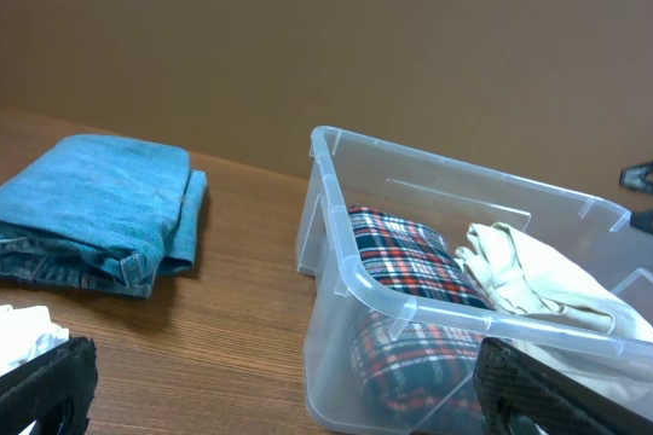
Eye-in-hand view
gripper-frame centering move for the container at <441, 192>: Right by 17.7 cm, then down by 10.1 cm
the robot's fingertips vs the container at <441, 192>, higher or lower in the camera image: Lower
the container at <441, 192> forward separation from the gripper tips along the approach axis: 35.2 cm
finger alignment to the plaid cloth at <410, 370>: Right by 7.2 cm, then down by 11.1 cm
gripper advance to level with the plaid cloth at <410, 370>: 9.8 cm
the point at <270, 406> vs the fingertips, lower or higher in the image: Lower
